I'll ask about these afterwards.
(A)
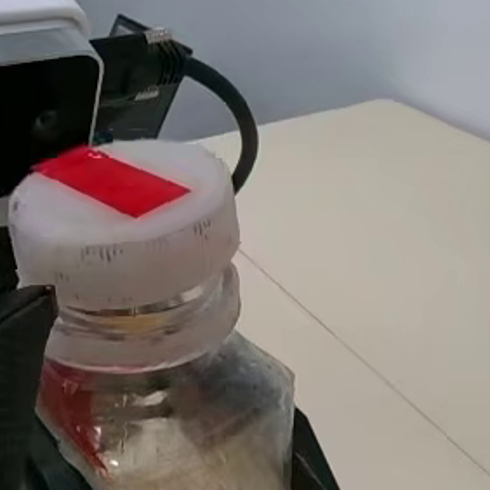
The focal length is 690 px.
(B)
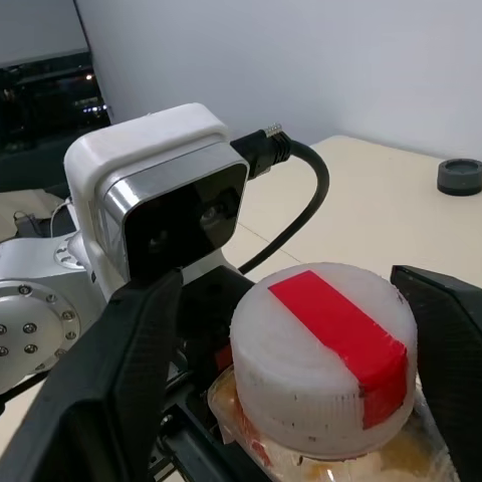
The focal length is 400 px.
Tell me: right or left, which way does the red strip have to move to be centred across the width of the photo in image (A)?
Right.
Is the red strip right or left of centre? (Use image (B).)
Right.
